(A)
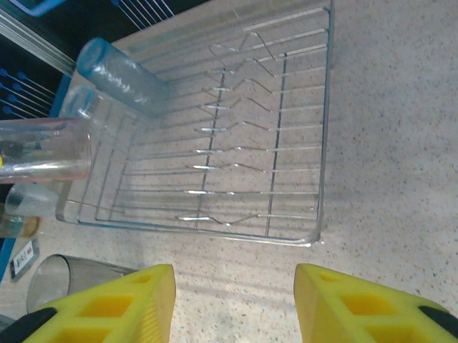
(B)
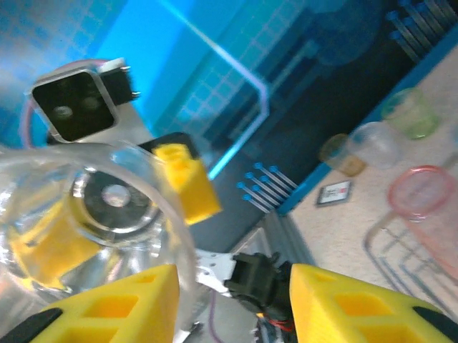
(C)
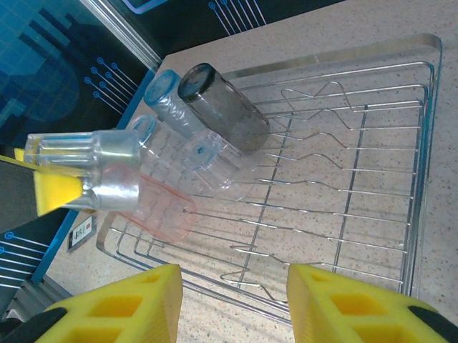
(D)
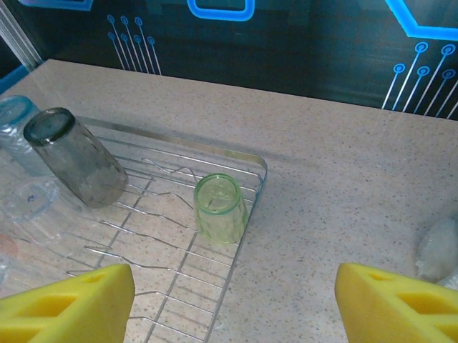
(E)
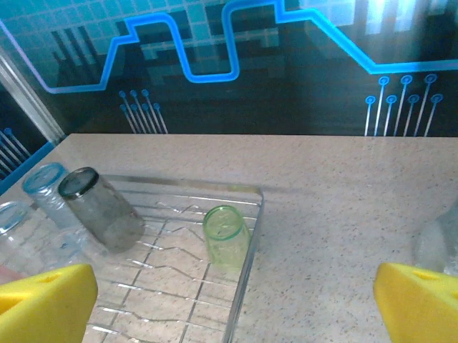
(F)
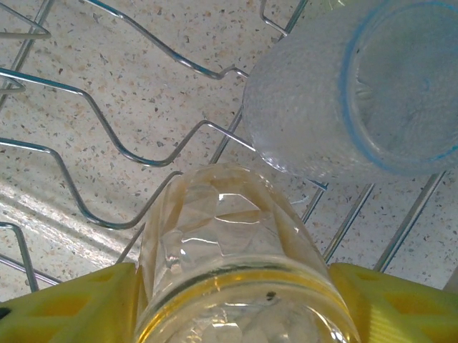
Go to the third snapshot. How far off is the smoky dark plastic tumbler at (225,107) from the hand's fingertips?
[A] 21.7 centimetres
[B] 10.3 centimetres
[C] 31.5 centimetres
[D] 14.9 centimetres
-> [C]
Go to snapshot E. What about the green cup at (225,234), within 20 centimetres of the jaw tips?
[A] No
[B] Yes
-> [A]
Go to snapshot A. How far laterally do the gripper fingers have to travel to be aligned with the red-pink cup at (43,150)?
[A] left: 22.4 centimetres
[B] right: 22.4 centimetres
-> [A]
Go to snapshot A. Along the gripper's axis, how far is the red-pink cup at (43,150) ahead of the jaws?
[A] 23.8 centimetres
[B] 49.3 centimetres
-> [A]
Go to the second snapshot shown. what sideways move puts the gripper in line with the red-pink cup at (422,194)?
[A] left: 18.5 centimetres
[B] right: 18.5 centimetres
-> [B]
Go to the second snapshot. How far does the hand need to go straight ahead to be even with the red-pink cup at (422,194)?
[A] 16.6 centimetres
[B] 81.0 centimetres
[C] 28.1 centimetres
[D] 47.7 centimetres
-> [A]
